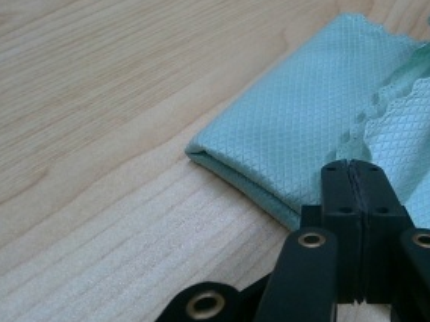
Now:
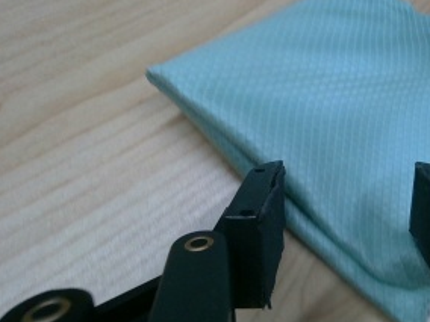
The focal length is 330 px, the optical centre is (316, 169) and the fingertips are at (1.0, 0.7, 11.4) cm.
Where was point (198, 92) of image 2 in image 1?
[227, 146]
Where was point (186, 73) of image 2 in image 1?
[217, 135]
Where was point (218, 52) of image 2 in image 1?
[241, 108]
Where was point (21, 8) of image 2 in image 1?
[54, 75]
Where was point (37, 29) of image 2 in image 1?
[71, 94]
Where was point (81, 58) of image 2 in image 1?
[117, 120]
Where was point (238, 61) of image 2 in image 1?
[256, 112]
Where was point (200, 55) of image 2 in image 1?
[227, 114]
